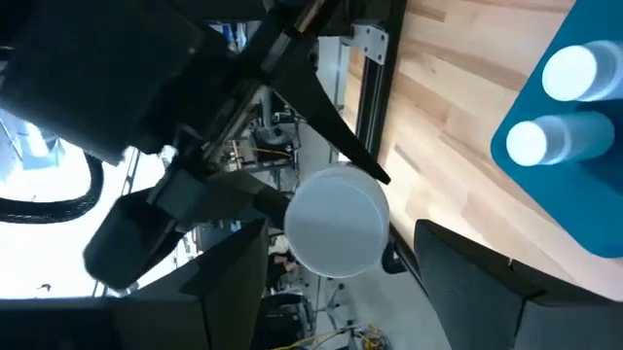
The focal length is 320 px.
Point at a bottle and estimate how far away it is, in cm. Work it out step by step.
Pixel: (550, 140)
Edge pixels: (557, 115), (563, 160)
Apparent span = √((563 - 557)² + (160 - 115)²) = 45 px
True span ≈ 3.6 cm
Distance from the camera = focal length · true span / apparent span = 320 · 3.6 / 45 = 25.6 cm
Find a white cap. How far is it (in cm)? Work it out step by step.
Pixel: (336, 225)
Edge pixels: (318, 173), (358, 273)
Apparent span = √((358 - 318)² + (273 - 173)²) = 108 px
True span ≈ 3.8 cm
Distance from the camera = focal length · true span / apparent span = 320 · 3.8 / 108 = 11.3 cm
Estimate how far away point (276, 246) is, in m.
4.487
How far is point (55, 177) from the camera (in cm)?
319.0
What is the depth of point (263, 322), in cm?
302.4
